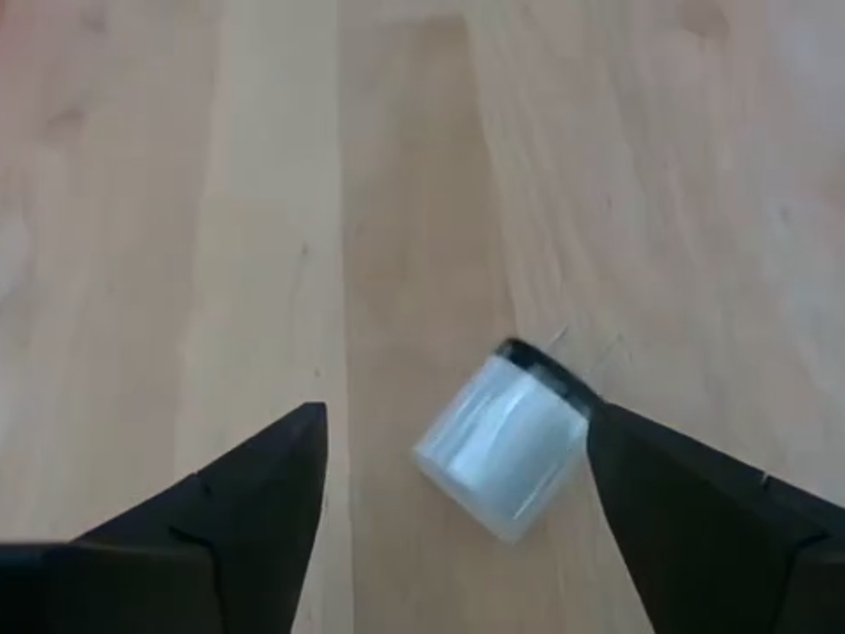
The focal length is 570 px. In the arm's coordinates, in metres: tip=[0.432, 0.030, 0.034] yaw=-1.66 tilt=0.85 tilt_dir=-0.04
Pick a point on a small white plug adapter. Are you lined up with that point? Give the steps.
Small white plug adapter: at (504, 446)
Where the gripper would land if lowered straight down: (456, 439)
Gap right in the picture: about 0.009 m
Gap up in the picture: about -0.002 m
Picture right, in the arm's axes = (cos(yaw), sin(yaw)) = (cos(-1.66), sin(-1.66)) = (-0.089, -0.996)
Picture up, in the arm's axes = (-sin(yaw), cos(yaw)) = (0.996, -0.089)
Move = gap right * picture right + gap up * picture up = 0.009 * (-0.089, -0.996) + (-0.002) * (0.996, -0.089) = (-0.003, -0.009) m
Target = tip + move = (0.432, 0.030) + (-0.003, -0.009) = (0.429, 0.021) m
Distance to move = sqrt((-0.003)^2 + (-0.009)^2) = 0.009 m
Lined up (within 0.02 m)? 0.009 < 0.02, so yes
